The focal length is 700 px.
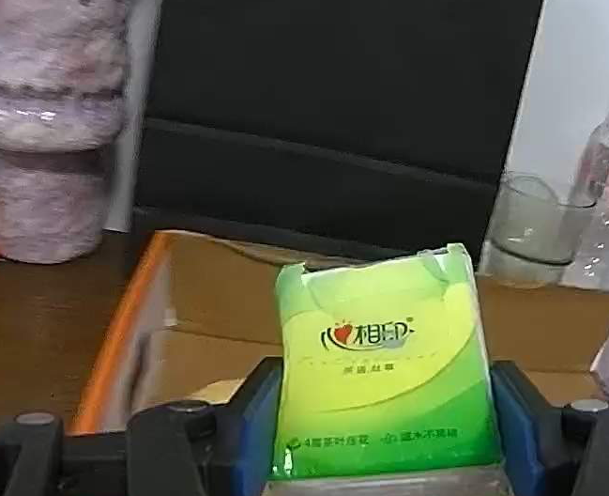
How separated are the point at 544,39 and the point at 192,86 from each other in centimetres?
30.1

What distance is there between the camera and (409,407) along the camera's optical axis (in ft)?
0.448

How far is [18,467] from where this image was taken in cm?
8.5

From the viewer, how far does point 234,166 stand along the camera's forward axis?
48.5cm

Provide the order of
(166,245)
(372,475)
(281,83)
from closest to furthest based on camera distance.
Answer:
(372,475), (166,245), (281,83)

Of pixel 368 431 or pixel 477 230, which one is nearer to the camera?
pixel 368 431

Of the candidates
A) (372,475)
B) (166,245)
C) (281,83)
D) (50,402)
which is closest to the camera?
(372,475)

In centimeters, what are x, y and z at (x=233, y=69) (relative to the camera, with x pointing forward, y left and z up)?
(46.2, 5.0, 11.9)

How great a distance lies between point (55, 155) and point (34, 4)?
0.372ft

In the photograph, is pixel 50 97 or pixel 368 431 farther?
pixel 50 97

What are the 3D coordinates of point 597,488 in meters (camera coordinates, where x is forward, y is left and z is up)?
(0.076, -0.035, -0.030)

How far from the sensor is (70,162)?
0.504 metres

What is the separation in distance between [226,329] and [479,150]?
0.211 metres

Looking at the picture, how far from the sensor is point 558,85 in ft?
1.863

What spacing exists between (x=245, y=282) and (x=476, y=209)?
6.65 inches

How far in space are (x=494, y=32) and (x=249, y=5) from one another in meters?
0.165

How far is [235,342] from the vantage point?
0.472 metres

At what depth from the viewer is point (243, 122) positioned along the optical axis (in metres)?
0.474

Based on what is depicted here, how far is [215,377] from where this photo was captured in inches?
17.05

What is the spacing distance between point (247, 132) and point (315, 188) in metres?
0.062

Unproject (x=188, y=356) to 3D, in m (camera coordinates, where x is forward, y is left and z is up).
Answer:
(0.446, 0.076, -0.070)

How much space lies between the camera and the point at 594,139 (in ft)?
1.884

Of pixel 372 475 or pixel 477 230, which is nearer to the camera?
pixel 372 475
